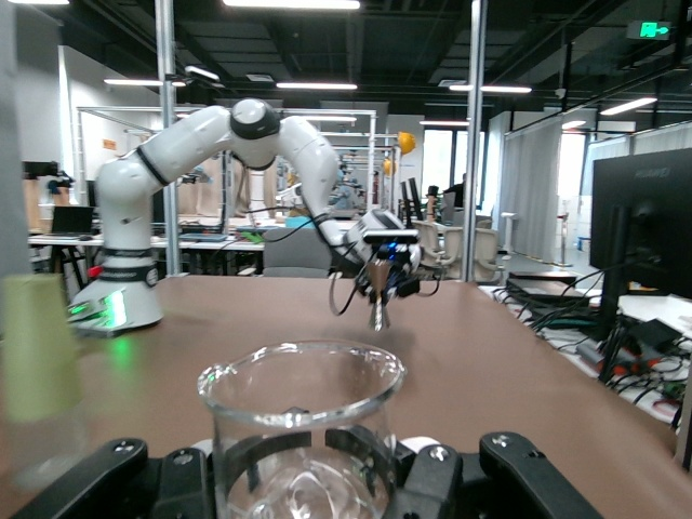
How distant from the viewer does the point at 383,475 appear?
10.3cm

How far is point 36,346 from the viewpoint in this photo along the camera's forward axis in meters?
0.439

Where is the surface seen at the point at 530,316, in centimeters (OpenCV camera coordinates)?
(52.0, 15.8, 119.3)

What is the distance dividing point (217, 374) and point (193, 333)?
946 millimetres

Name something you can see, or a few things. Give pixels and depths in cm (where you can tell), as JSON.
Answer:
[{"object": "glass", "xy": [297, 434]}, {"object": "jigger", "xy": [378, 308], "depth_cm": 92.4}]

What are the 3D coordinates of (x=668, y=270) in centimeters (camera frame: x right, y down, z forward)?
(70.9, 2.2, 91.8)

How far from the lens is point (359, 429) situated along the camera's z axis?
0.321 feet

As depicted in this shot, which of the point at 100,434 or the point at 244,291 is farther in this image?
the point at 244,291

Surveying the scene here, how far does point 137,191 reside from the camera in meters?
0.905

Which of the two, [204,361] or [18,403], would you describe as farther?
[204,361]

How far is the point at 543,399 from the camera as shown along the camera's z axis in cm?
69.2

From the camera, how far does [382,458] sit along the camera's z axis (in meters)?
0.101

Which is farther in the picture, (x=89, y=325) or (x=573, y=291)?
(x=573, y=291)

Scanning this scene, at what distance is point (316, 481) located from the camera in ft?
0.305

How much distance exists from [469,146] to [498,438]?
1587 mm

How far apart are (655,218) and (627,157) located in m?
0.198

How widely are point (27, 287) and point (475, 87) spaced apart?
1.495 m

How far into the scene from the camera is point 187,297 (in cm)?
131.9
